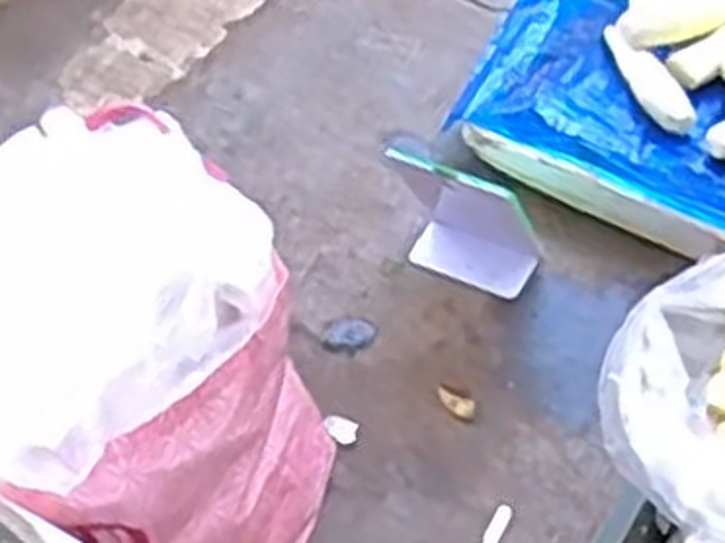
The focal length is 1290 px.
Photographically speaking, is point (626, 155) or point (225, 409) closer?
point (225, 409)

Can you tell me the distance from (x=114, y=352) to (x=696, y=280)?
36.9 cm

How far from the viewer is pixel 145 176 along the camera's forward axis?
90.7cm

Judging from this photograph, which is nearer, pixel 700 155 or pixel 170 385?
pixel 170 385

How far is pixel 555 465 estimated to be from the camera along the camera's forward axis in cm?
101.9

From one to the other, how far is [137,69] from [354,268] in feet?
1.22

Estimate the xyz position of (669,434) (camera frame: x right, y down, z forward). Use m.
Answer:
(0.155, 0.083, 0.642)

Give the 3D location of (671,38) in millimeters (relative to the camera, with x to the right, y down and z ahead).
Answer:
(293, -222, 1201)

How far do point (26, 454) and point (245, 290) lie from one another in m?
0.19

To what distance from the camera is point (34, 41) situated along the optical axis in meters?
1.41

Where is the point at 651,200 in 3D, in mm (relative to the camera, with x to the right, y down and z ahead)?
(256, -63, 1124)

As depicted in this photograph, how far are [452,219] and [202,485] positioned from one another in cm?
39.9

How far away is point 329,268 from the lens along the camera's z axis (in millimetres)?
1177

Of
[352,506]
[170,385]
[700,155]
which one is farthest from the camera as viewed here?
[700,155]

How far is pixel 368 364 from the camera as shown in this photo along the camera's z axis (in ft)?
3.62

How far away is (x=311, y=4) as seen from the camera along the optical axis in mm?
1405

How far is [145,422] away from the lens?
32.54 inches

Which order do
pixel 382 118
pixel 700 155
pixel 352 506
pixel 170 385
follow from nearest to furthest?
1. pixel 170 385
2. pixel 352 506
3. pixel 700 155
4. pixel 382 118

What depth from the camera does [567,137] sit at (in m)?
1.18

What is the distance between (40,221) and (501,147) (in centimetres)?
44.6

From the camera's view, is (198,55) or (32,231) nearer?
(32,231)

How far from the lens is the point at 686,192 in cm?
114.1

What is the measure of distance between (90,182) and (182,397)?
0.562 feet
